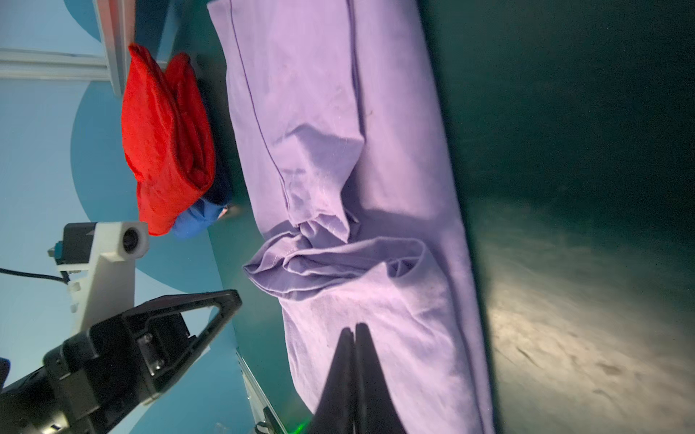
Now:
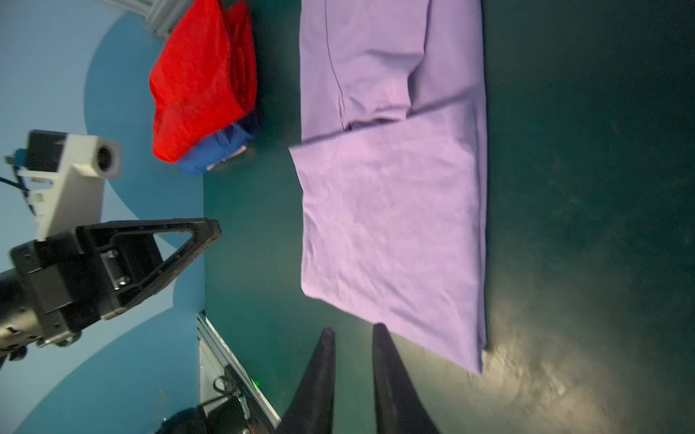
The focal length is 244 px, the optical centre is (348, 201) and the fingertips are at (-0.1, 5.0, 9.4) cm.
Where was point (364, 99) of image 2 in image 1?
[306, 197]
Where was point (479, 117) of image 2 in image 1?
[451, 258]
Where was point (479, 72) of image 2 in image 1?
[444, 190]
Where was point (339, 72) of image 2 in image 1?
[275, 154]
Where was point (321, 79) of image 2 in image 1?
[259, 161]
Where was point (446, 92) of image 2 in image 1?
[402, 204]
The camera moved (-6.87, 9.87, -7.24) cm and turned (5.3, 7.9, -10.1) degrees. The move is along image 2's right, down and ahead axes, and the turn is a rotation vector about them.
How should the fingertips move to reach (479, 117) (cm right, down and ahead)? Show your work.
In image 1: (451, 258)
Lens distortion: small
With the camera's turn undone = (451, 258) rotated by (-5.3, -7.9, 10.1) degrees = (403, 293)
Shift in y = 293 - 117 = 176 px
Pixels from centre = 293 - 201 = 92 px
Depth = (focal length · move down - pixels from centre · move ahead) / shift = (244 · 9.87 - 92 · (-7.24)) / 176 = (2408.28 - (-666.08)) / 176 = 3074.36 / 176 = 17.5 cm
Right of the camera ≈ 9.4 cm
Down from the camera ≈ -5.6 cm
Offset = (right, down, depth) - fingertips = (9.4, -5.6, 17.5) - (-0.1, 5.0, 9.4) = (9.5, -10.6, 8.1) cm
Between the fingers? no
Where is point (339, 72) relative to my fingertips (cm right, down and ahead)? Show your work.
In image 1: (275, 154)
Lens distortion: small
With the camera's turn undone = (275, 154) rotated by (-5.3, -7.9, 10.1) degrees = (246, 160)
Shift in x = 246 - 339 = -93 px
Pixels from centre = 246 - 348 = -102 px
Depth = (focal length · move right - pixels from centre · move ahead) / shift = (244 · (-6.87) - (-102) · (-7.24)) / (-93) = (-1676.28 - 738.48) / (-93) = -2414.76 / (-93) = 26.0 cm
Right of the camera ≈ -1.0 cm
Down from the camera ≈ -12.8 cm
Offset = (right, down, depth) - fingertips = (-1.0, -12.8, 26.0) - (-0.1, 5.0, 9.4) = (-0.9, -17.8, 16.6) cm
Between the fingers? no
